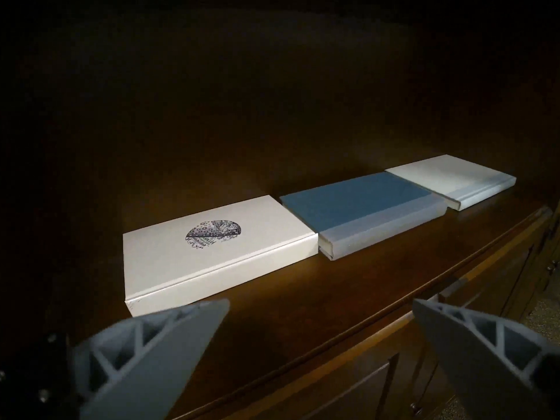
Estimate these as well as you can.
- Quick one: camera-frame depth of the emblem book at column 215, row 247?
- 34.6 centimetres
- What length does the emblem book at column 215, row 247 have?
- 23.3 centimetres
